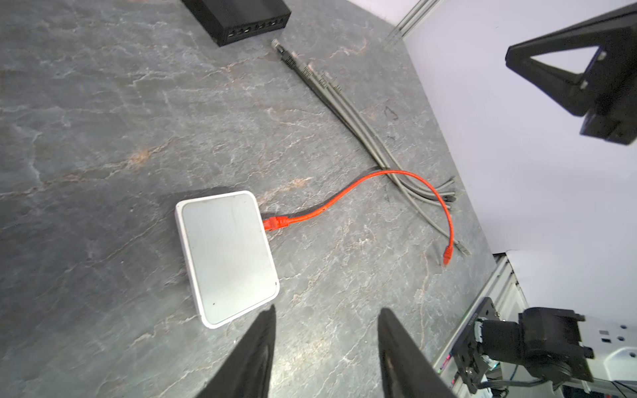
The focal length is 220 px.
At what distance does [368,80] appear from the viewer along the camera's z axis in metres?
0.48

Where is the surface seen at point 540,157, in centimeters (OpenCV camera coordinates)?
(52.9, -8.6, 54.4)

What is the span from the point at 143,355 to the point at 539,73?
40.0 centimetres

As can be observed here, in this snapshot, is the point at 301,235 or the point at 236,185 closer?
the point at 236,185

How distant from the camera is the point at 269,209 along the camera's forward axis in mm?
263

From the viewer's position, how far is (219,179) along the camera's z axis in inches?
9.44

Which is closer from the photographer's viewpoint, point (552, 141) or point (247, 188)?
point (247, 188)

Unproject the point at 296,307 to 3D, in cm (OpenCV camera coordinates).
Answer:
(-2.8, 11.5, 24.7)

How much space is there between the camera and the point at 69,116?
0.18 metres

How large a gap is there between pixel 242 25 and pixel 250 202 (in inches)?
8.81

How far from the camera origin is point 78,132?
18.5cm

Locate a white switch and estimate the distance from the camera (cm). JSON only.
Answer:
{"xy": [227, 259], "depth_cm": 20.2}

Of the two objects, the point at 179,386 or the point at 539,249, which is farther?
the point at 539,249

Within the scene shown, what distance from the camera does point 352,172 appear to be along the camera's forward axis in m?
0.36

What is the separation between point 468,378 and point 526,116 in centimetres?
56.2

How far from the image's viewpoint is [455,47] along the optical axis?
640 millimetres

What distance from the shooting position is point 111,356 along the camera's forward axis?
16.0cm

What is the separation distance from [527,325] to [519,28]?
0.62 meters
